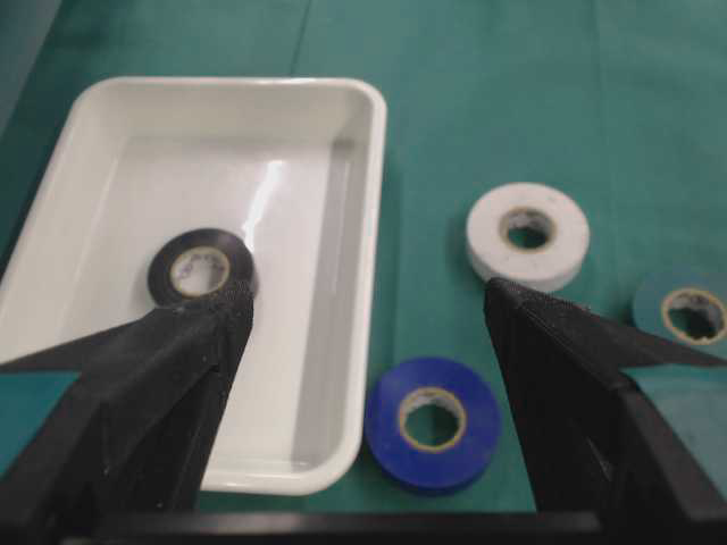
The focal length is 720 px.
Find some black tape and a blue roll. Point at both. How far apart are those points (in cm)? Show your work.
Black tape: at (216, 249), depth ≈ 46.6 cm
Blue roll: at (425, 380), depth ≈ 41.2 cm
Offset in the image plane ≈ 15.0 cm
Depth offset = 46.6 - 41.2 = 5.4 cm
Distance = √(offset in the image plane² + depth offset²) = √(15.0² + 5.4²) = 15.9 cm
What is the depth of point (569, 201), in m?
0.474
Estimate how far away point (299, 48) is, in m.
0.597
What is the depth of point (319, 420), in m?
0.422
